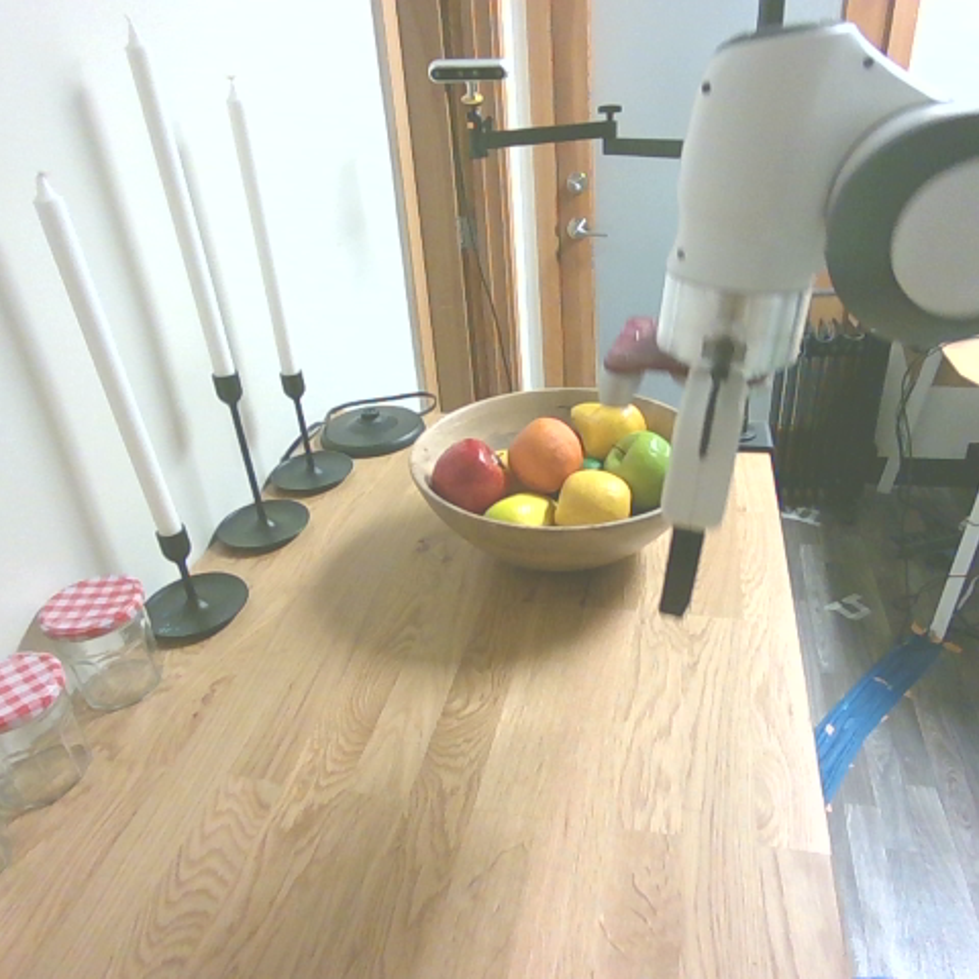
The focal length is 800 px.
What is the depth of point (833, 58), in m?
0.388
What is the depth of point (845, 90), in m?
0.397
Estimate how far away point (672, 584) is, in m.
0.528
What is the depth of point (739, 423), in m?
0.426
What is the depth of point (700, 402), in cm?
43.4
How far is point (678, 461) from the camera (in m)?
0.438
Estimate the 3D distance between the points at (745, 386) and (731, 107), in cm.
14.7
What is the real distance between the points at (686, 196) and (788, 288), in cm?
7.6
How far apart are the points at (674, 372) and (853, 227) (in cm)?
16.1
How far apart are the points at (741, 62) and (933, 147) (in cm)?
11.7
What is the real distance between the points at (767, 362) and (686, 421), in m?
0.070
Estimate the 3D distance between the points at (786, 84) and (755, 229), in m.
0.069
